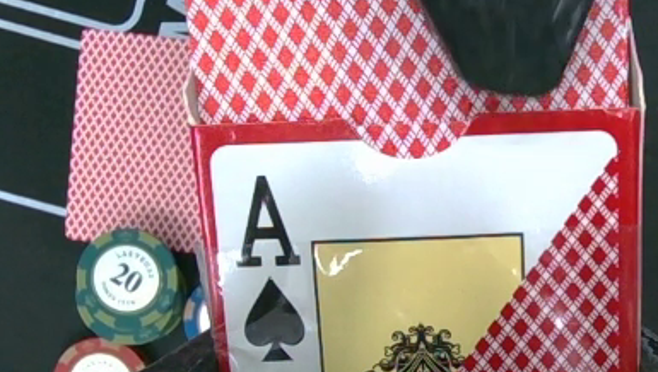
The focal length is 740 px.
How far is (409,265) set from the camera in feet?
0.350

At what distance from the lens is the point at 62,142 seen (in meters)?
0.330

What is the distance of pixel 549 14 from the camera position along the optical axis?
8.2cm

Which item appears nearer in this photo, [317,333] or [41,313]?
[317,333]

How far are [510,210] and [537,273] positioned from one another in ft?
0.033

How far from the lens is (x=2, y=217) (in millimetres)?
336

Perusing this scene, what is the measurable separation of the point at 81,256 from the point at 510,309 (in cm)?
23.9

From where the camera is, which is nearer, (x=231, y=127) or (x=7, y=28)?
(x=231, y=127)

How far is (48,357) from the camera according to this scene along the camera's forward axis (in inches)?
13.17

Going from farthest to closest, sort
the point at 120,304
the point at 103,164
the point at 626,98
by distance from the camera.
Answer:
the point at 103,164 → the point at 120,304 → the point at 626,98

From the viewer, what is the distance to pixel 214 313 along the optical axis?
11.3 centimetres

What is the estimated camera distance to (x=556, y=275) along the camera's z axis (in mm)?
103

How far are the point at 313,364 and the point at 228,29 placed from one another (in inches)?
1.98

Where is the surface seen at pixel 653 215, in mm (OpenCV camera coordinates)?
(135, 12, 288)

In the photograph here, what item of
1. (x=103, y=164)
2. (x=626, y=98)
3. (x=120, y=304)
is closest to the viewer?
(x=626, y=98)

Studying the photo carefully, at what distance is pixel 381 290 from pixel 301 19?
0.134 ft

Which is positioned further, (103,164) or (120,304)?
(103,164)

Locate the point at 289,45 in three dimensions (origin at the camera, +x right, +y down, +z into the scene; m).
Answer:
(-0.005, -0.020, 0.109)

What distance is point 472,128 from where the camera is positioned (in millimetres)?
104

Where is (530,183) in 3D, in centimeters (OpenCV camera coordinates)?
(2.9, 0.0, 10.2)

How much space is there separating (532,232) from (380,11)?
3.9 cm

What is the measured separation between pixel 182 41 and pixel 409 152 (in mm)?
232

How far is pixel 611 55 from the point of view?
3.95 inches
